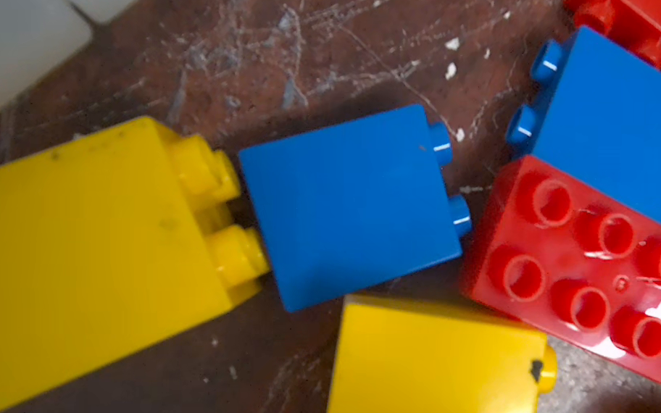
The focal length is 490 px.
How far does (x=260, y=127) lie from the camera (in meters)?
0.120

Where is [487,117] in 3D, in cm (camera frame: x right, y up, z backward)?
(4.0, 2.1, -11.9)

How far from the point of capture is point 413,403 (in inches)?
3.35

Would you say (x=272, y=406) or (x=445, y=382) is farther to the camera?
(x=272, y=406)

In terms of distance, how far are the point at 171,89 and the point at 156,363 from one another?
5.6 centimetres

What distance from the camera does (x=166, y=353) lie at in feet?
0.389

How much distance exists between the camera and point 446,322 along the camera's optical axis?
86 millimetres

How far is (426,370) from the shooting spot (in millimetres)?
85

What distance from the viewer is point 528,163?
0.098 metres

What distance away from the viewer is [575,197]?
98 mm

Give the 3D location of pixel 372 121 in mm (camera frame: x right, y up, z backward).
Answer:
(10, 16, -104)

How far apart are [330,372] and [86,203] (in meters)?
0.059

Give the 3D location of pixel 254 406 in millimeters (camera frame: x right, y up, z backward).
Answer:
(-16, -43, -117)

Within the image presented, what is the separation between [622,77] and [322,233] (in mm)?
75

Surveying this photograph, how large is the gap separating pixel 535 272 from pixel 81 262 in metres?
0.080

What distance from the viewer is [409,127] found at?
0.104 meters

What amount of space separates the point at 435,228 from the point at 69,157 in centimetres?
6.3

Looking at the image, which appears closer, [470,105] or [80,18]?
[80,18]

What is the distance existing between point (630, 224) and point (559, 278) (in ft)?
0.062

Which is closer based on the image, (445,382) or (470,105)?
(445,382)

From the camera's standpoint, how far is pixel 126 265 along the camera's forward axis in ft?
0.290
